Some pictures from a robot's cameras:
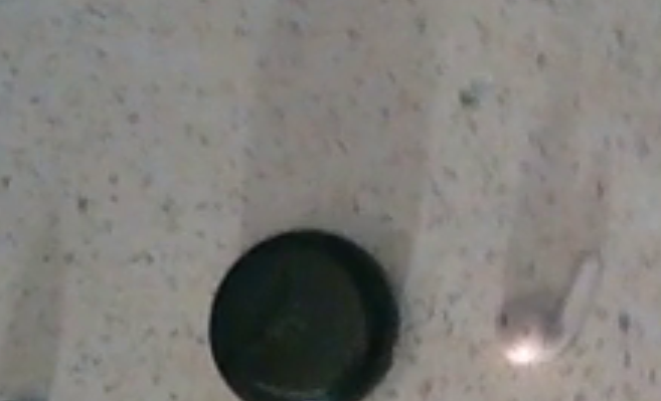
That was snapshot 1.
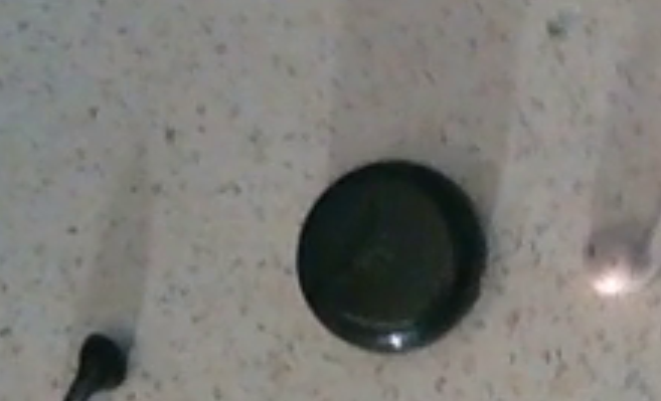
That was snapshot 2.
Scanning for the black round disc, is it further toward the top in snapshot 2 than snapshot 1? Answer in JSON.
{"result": "yes"}
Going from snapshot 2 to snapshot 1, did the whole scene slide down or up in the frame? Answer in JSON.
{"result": "down"}
